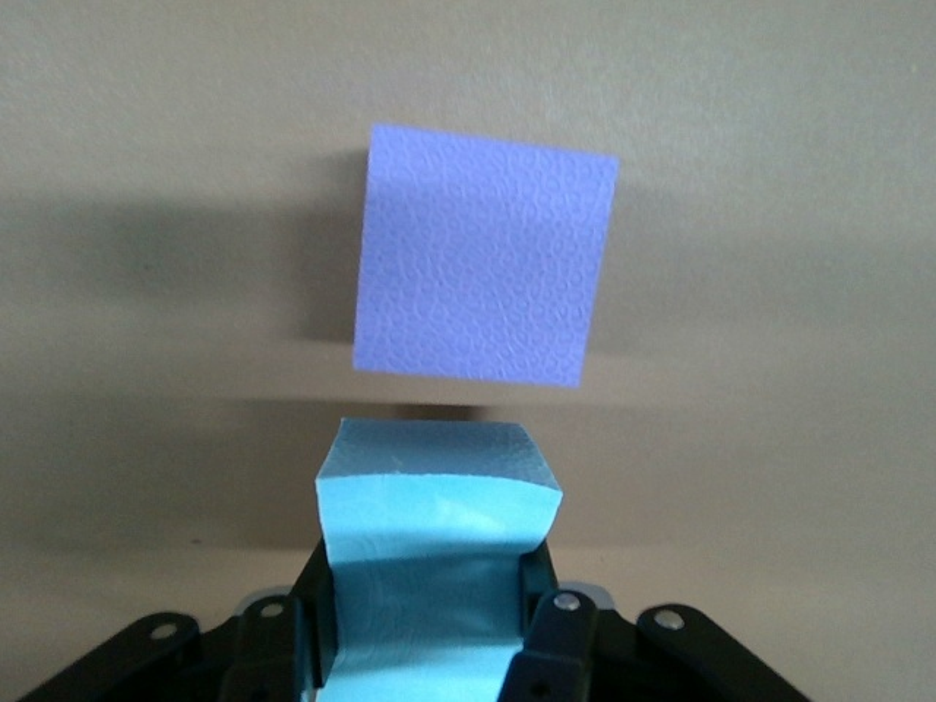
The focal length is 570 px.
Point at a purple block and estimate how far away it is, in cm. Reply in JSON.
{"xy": [483, 277], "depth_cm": 13.0}
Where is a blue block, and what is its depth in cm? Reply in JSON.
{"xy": [438, 563], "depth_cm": 13.5}
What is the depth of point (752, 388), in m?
0.217
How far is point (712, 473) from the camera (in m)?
0.227
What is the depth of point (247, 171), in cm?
17.7
